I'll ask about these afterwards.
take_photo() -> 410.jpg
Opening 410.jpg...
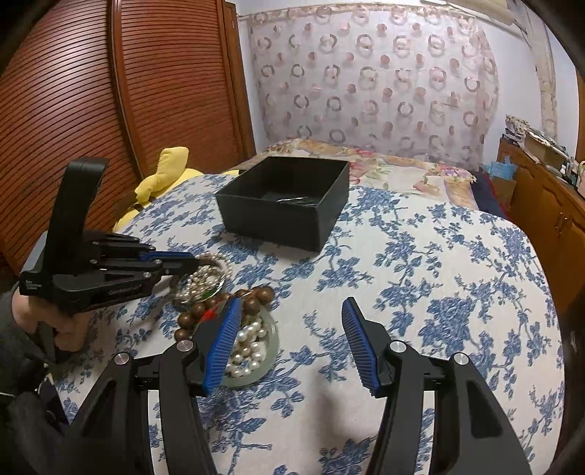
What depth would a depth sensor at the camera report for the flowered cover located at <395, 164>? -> Roughly 112.7 cm from the viewpoint.
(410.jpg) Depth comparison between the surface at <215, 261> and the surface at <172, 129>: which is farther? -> My answer is the surface at <172, 129>.
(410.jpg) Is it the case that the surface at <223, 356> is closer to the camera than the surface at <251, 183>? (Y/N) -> Y
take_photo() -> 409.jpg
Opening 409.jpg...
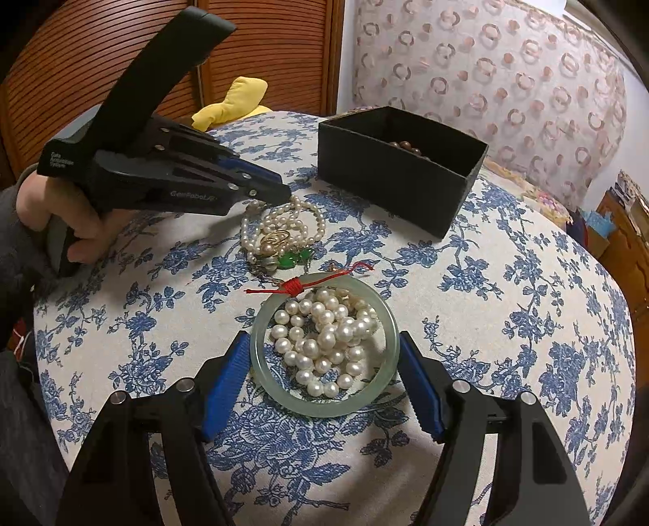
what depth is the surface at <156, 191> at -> Estimated at 9.4 cm.
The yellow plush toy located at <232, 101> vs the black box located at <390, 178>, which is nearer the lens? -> The black box is closer to the camera.
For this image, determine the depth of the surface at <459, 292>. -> Roughly 14.8 cm.
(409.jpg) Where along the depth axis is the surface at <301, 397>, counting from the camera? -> About 10.7 cm from the camera.
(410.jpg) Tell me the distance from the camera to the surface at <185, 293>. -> Roughly 20.7 cm from the viewpoint.
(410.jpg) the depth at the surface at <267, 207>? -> 22.2 cm.
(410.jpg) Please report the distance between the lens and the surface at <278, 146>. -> Approximately 135.6 cm.
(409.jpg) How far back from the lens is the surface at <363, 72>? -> Roughly 164.2 cm from the viewpoint.
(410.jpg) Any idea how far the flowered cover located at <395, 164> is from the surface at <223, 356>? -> Roughly 132.0 cm in a straight line.
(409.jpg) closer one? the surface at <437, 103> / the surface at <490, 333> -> The surface at <490, 333> is nearer the lens.
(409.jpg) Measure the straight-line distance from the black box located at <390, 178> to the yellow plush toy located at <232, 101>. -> roughly 57.0 cm
